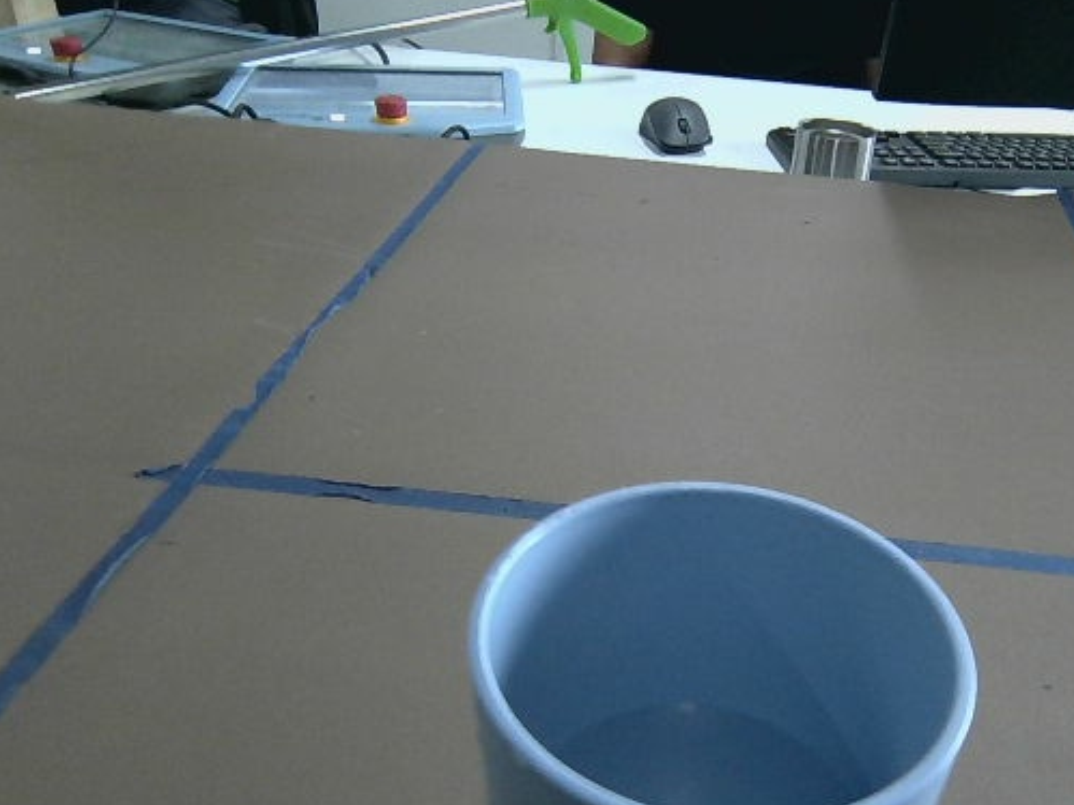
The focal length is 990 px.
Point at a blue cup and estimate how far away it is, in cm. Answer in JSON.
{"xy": [724, 681], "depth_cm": 20.8}
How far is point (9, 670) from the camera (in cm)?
27.5
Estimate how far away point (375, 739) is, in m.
0.264
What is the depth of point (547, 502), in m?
0.357
